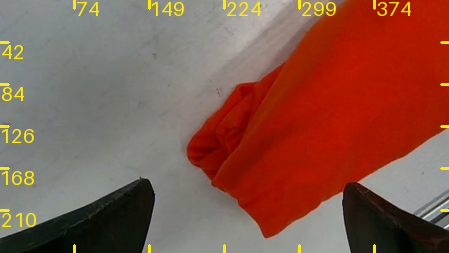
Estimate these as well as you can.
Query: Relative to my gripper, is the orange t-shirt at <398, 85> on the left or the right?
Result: right
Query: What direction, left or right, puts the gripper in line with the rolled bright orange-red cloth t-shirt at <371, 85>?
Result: right
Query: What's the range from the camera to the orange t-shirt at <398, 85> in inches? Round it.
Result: about 7in
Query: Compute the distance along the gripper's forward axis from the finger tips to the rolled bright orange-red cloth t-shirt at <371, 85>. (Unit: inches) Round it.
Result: about 2in
